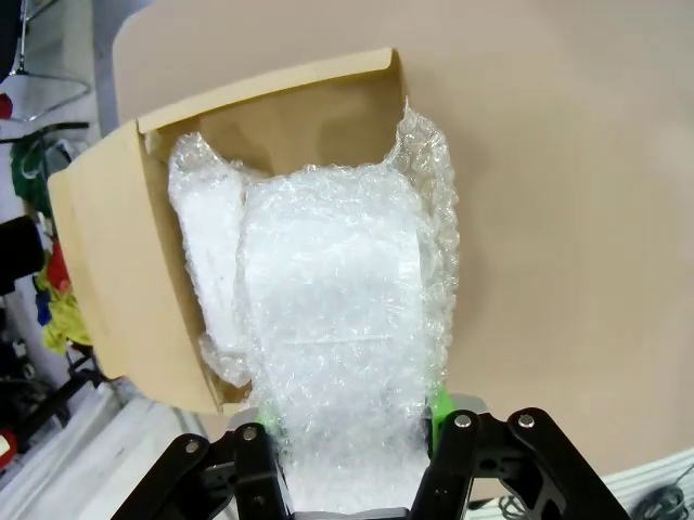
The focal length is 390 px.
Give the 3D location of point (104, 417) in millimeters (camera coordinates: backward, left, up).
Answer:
(-1457, 1115, -690)

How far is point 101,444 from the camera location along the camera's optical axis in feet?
4.09

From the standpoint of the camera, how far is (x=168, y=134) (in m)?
0.25

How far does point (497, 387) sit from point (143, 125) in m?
0.38

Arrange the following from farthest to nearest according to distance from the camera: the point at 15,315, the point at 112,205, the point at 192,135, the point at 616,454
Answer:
the point at 15,315, the point at 616,454, the point at 112,205, the point at 192,135

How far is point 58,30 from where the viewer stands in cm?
115.8

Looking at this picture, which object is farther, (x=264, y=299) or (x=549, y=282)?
(x=549, y=282)

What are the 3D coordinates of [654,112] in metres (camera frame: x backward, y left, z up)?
(-0.257, -0.273, 0.138)

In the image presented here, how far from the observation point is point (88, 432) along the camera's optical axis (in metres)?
1.31

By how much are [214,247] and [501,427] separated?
0.731ft

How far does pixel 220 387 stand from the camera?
30.0 cm

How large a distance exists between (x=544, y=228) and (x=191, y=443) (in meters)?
0.31

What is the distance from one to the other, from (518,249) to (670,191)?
0.555 feet

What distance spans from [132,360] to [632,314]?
1.600 ft

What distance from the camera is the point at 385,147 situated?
30.4 cm

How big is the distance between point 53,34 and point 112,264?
5.744 feet

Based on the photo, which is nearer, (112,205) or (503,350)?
(112,205)

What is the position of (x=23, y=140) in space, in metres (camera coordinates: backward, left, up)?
(-1.126, 1.308, 0.505)

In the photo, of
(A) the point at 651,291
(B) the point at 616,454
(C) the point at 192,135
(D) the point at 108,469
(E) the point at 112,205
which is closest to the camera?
(C) the point at 192,135

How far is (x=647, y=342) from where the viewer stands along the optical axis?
0.32 meters

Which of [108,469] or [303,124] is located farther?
[108,469]

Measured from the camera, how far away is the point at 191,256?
0.876 ft

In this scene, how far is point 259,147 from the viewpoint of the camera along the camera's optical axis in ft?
1.03
